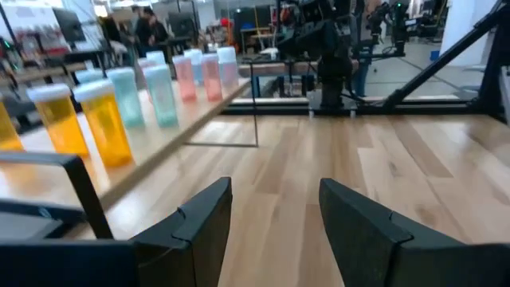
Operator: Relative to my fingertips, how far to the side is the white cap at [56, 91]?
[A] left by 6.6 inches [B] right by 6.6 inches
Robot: A
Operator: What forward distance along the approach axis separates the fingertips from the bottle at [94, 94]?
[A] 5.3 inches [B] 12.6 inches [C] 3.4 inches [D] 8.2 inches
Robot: C
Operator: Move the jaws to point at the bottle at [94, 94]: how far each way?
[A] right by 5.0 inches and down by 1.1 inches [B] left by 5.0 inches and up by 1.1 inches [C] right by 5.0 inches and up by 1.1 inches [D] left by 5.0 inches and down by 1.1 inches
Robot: B
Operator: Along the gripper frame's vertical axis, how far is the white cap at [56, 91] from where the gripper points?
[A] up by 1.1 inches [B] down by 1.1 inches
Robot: A
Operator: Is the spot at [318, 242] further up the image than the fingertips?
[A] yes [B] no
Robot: B
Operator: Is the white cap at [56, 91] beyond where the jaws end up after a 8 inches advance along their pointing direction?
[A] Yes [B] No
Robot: B
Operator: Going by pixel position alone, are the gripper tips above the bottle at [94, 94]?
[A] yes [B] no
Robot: B
